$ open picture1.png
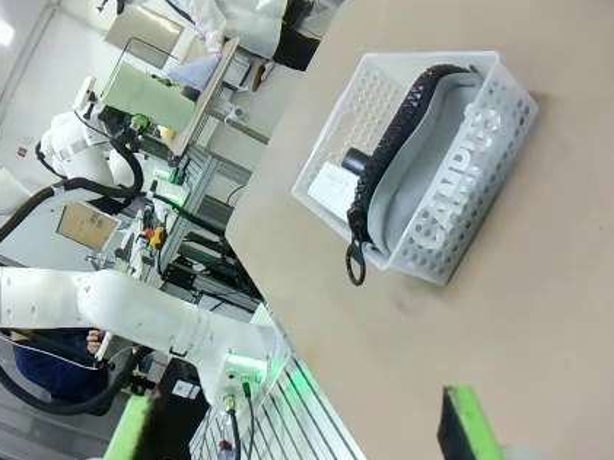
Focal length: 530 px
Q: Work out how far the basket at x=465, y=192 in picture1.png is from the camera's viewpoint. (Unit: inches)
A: Looks like 17.8 in.
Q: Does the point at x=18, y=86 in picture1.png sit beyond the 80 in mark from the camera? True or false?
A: true
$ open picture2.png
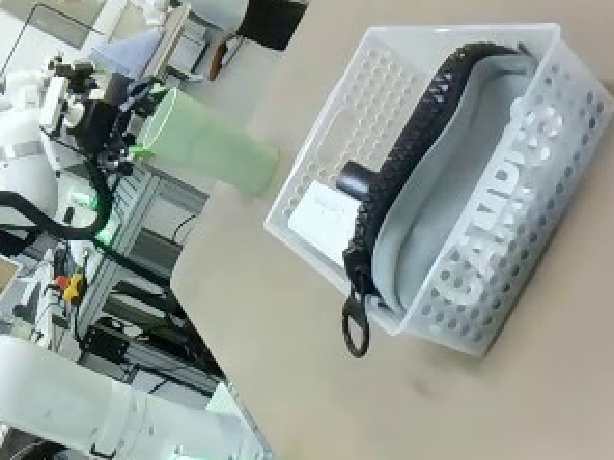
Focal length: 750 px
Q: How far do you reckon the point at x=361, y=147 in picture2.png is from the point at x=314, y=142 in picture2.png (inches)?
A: Around 1.8 in.
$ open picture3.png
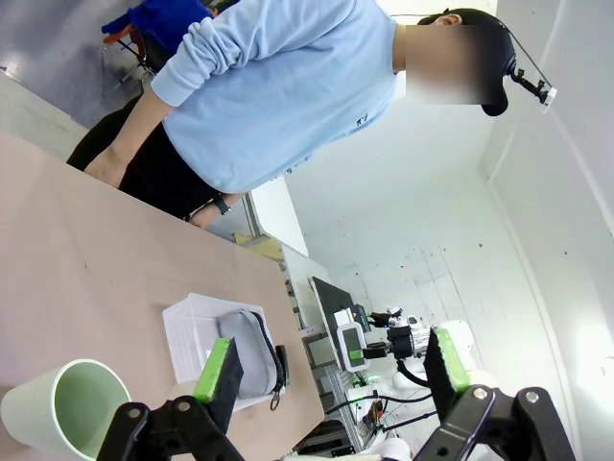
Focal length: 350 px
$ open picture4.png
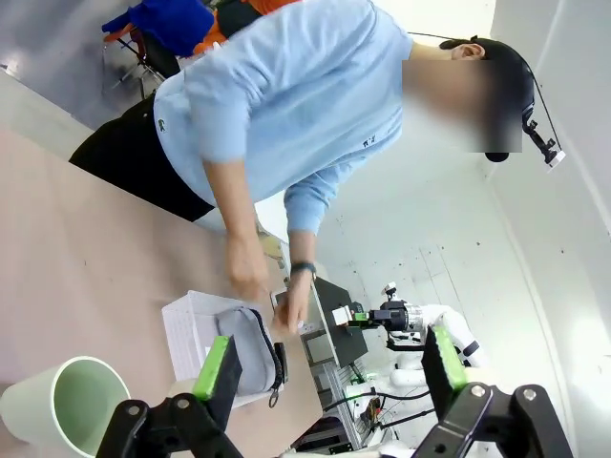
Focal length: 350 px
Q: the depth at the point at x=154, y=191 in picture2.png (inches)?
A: Somewhere near 90.3 in.
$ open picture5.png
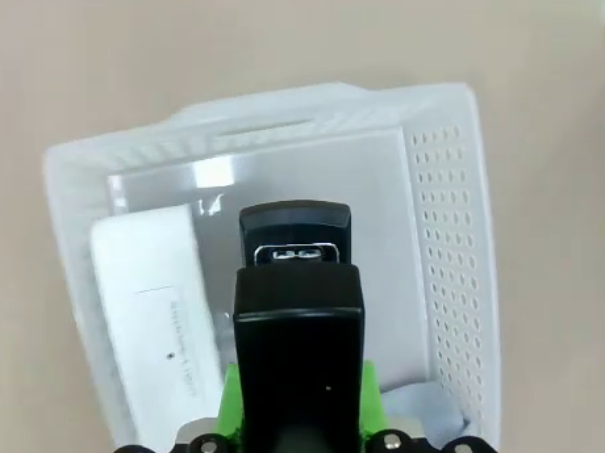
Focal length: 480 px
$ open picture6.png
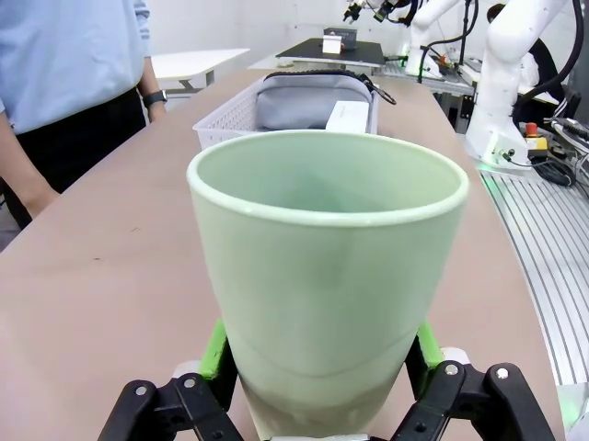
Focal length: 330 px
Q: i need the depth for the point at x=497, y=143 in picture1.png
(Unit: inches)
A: Close to 17.7 in.
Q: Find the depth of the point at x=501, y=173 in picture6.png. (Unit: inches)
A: I'd say 28.8 in.
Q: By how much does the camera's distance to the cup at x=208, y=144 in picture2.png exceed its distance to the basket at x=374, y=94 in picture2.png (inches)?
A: 8.7 in, approximately.
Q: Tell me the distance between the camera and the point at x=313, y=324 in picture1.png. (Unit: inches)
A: About 26.0 in.
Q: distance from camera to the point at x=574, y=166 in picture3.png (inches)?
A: Depth: 74.3 in.
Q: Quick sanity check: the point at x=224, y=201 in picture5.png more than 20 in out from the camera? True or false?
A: false
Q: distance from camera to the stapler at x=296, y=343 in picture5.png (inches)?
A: 4.2 in from the camera.
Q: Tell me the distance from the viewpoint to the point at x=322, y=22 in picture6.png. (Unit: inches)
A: That's 100.6 in.
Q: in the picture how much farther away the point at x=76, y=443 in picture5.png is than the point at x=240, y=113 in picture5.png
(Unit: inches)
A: Roughly 2.5 in.
